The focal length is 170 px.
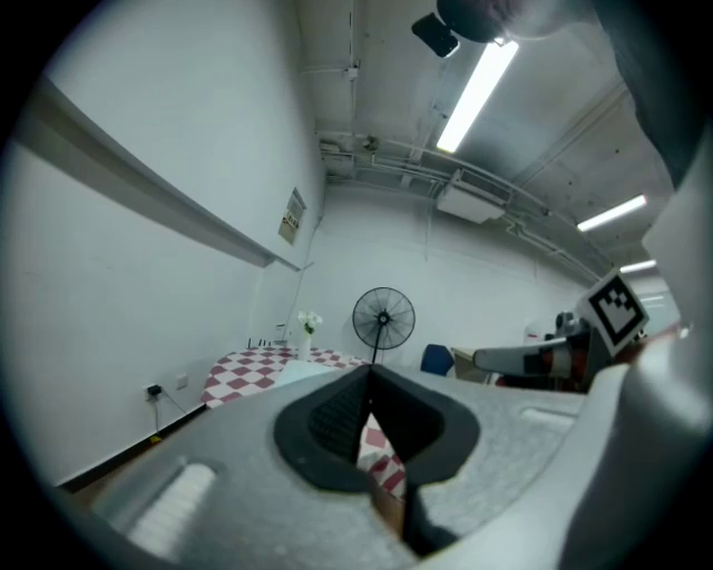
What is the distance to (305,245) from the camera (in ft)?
7.542

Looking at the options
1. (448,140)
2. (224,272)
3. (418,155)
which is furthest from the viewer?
(418,155)

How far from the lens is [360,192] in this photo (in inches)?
102.30

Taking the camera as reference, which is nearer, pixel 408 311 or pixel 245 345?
pixel 245 345

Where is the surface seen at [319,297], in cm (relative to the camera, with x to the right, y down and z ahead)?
(-63.5, 20.1, 233.0)

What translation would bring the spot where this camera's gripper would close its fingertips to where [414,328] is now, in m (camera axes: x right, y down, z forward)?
(0.729, 0.606, 2.232)

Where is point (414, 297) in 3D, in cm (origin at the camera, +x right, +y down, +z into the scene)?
(74.6, 20.9, 240.8)

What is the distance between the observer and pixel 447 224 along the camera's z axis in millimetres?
2605

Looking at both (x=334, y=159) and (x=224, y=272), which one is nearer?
(x=224, y=272)

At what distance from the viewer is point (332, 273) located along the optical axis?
7.855 feet

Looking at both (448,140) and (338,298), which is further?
(338,298)

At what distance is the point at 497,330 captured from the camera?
2.406 m

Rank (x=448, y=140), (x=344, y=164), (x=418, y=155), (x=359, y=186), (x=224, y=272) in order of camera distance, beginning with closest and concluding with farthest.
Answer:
(x=224, y=272) → (x=448, y=140) → (x=418, y=155) → (x=344, y=164) → (x=359, y=186)

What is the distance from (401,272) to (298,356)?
189.3 centimetres

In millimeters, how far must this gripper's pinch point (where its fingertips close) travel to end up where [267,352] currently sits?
1079

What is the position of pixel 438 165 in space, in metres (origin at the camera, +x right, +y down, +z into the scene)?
(1.080, -1.729, 2.042)

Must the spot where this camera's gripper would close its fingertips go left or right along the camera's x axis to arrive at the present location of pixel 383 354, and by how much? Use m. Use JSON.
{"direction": "right", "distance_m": 0.270}

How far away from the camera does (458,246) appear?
2.566 m

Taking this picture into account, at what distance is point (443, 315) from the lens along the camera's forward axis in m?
2.393

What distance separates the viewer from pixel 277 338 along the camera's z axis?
196.9 centimetres

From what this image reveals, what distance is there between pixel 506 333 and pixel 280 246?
370.7 cm

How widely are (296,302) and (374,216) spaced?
176.4 cm

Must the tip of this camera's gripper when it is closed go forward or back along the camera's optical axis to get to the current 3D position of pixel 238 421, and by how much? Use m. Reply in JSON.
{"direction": "back", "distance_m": 0.066}

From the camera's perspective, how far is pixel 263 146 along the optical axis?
91.6 cm

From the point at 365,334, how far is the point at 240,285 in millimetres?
1512

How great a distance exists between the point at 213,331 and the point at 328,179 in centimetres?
256.8

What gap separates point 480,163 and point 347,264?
248.5cm
